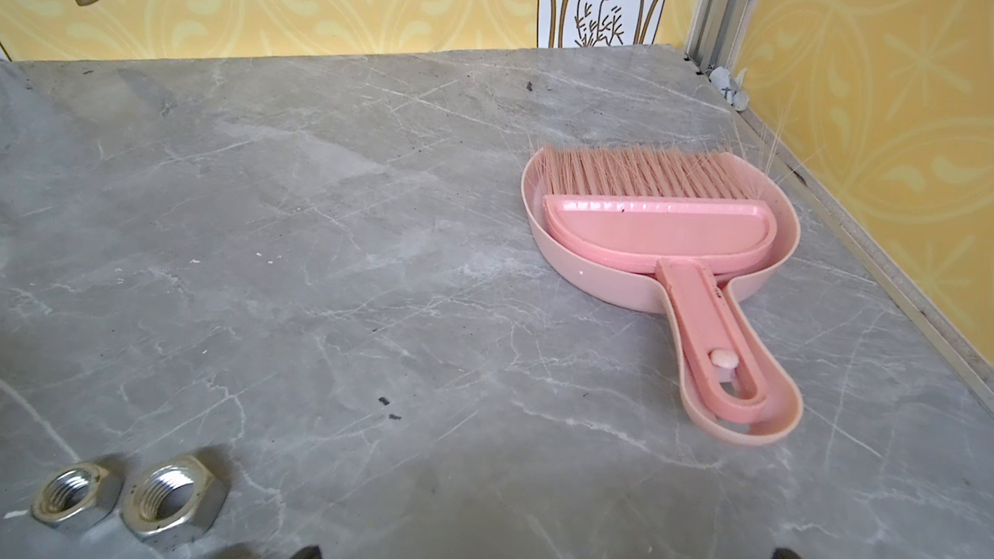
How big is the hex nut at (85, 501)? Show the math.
Real size: about 2.3 cm
Edge pixels: (45, 481), (109, 513)
Size in pixels = sqrt((109 - 45)^2 + (513 - 481)^2) = 72 px
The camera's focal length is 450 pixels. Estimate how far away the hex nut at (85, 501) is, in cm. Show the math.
Depth = focal length * real size / size in pixels = 450 * 2.3 / 72 = 14.4 cm
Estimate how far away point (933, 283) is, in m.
0.30
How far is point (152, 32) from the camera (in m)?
0.38
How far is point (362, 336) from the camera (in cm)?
20.6
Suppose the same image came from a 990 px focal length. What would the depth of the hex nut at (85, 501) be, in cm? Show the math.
Depth = focal length * real size / size in pixels = 990 * 2.3 / 72 = 31.6 cm
